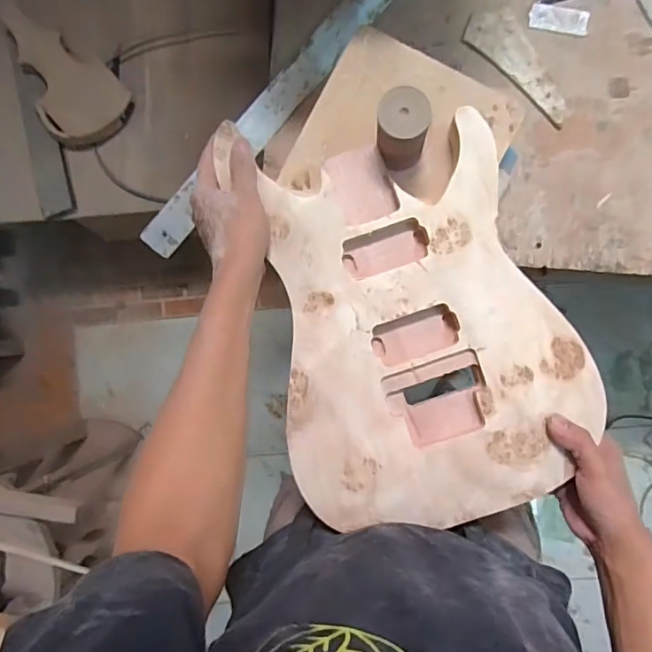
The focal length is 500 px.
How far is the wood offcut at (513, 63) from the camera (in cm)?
65.2
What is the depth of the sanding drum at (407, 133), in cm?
48.1
